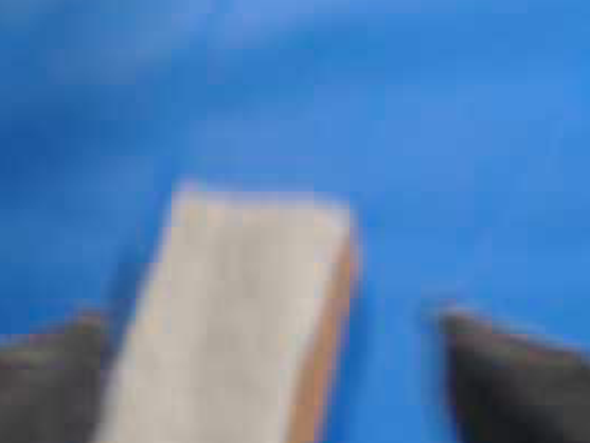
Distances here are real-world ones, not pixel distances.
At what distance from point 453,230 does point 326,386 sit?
7.7 centimetres

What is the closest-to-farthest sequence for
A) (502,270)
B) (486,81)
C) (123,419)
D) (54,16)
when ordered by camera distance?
(123,419) < (502,270) < (486,81) < (54,16)

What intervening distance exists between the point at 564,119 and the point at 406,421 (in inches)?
5.37

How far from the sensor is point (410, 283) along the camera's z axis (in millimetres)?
450

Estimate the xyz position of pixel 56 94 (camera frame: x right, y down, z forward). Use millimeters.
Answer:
(-90, -48, 536)

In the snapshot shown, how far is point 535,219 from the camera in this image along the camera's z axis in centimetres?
46.1

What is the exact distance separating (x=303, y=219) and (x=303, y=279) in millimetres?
25

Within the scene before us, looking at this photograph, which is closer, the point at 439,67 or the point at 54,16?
the point at 439,67

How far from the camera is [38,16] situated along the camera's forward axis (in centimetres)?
57.0

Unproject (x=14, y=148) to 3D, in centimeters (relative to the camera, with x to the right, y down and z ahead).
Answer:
(-10.3, -2.7, 51.8)

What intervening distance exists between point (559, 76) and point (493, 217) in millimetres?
71

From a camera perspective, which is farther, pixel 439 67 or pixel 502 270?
pixel 439 67

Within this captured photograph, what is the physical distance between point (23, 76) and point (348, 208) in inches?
5.90

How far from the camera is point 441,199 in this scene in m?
0.47

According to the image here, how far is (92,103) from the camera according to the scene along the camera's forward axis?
531 millimetres

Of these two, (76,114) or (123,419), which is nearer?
(123,419)

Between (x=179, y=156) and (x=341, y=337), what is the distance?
105 millimetres

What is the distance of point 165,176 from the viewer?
1.635 ft

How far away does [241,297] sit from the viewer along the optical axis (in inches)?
16.06

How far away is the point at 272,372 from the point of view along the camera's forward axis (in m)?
0.39

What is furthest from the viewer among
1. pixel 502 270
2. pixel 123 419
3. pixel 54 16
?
pixel 54 16

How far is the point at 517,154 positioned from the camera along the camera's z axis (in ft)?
1.58

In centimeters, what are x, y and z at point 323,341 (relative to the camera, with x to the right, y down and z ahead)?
(0.8, 3.5, 41.1)
